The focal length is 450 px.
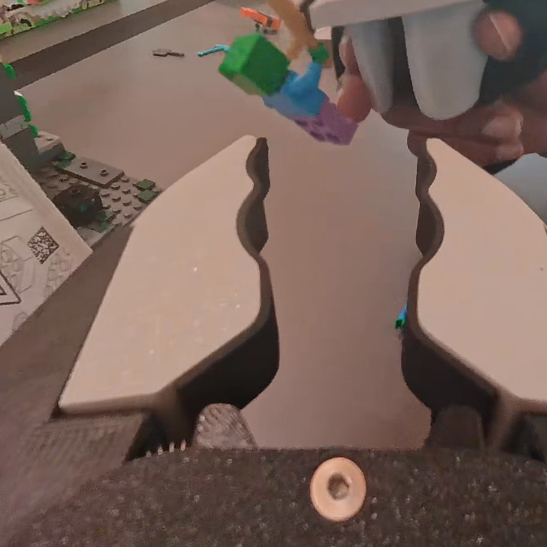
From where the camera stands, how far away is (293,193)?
28.8 cm

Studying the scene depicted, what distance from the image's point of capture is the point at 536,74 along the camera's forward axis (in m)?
0.138

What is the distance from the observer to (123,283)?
3.36 inches

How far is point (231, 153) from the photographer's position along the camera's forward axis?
4.51 inches

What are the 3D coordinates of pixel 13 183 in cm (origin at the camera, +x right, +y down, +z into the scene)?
(-9.7, -3.8, 18.9)

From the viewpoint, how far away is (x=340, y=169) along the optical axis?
0.304m

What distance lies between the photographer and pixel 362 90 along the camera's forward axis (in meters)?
0.157

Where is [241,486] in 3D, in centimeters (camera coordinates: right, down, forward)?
(-0.2, 2.2, 5.6)

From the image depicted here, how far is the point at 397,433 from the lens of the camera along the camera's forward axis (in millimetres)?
191

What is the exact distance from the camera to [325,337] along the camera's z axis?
0.221 metres

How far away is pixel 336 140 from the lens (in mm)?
137
